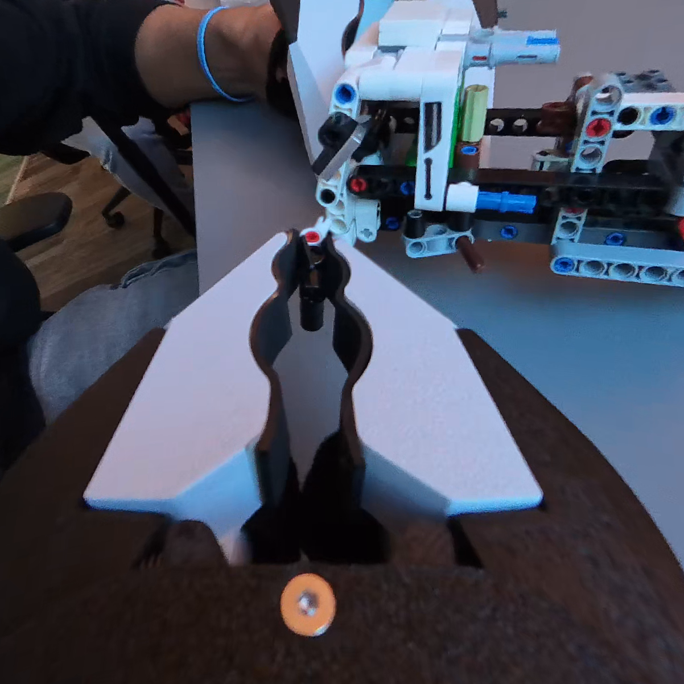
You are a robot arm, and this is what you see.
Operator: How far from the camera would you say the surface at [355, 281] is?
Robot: 11.0 centimeters
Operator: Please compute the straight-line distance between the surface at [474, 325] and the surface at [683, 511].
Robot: 8.4 centimeters
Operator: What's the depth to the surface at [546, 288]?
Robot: 18.5 centimeters
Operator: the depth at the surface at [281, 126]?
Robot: 31.9 centimeters
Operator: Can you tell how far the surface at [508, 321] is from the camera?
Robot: 18.4 centimeters
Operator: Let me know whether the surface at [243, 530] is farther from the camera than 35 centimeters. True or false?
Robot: False
